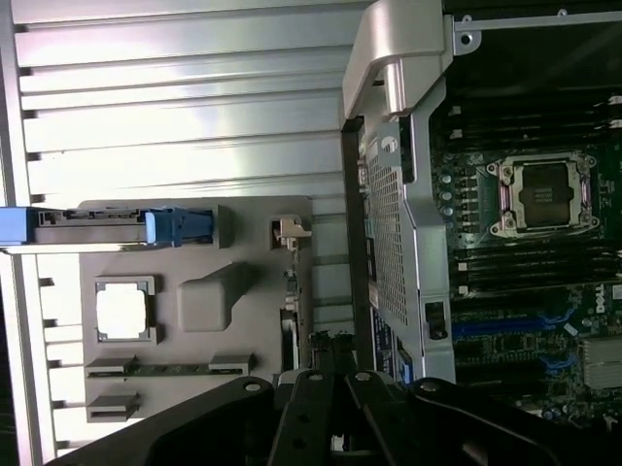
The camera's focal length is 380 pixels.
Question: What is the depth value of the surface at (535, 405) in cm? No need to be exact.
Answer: 35 cm.

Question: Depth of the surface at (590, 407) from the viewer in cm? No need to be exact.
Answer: Its depth is about 35 cm.

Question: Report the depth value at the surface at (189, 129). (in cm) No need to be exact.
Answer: Around 36 cm.

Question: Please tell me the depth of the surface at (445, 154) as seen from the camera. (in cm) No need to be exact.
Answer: 34 cm from the camera.

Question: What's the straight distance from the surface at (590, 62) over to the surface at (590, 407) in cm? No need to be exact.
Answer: 30 cm

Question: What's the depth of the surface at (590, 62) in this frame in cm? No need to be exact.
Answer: Roughly 28 cm.

